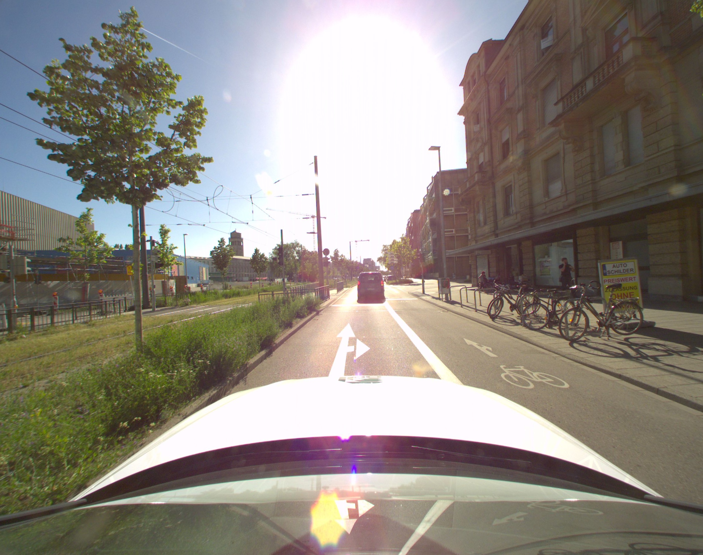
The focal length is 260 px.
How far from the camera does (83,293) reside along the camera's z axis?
80.2 ft

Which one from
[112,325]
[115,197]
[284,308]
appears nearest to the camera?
[115,197]

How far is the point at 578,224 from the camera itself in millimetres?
11210

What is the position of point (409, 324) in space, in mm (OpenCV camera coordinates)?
(1657, 1502, 8271)

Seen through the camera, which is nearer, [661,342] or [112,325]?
[661,342]

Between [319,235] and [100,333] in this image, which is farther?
[319,235]

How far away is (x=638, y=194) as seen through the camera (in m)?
10.2

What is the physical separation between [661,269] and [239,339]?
45.3 feet

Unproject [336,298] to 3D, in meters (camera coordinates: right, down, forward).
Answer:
(-1.40, 1.56, 18.79)

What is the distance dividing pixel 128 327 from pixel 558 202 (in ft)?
67.6

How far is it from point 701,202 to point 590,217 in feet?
8.62

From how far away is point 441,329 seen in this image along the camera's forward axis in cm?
728

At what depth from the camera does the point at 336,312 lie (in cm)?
1129

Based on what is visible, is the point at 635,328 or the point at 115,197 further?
the point at 635,328

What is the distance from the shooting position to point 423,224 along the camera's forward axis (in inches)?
2467

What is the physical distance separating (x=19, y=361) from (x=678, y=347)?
13.1 metres

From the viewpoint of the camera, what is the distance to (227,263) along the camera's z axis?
26848 mm

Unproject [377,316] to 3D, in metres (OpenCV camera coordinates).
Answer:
(0.82, 1.54, 10.22)

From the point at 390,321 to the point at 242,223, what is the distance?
1372 centimetres

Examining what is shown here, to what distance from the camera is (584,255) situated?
12.4m

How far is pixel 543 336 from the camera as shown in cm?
602

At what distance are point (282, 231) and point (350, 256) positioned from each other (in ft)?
154

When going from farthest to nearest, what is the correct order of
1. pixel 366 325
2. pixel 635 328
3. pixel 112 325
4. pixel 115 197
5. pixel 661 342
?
pixel 112 325 → pixel 366 325 → pixel 635 328 → pixel 661 342 → pixel 115 197
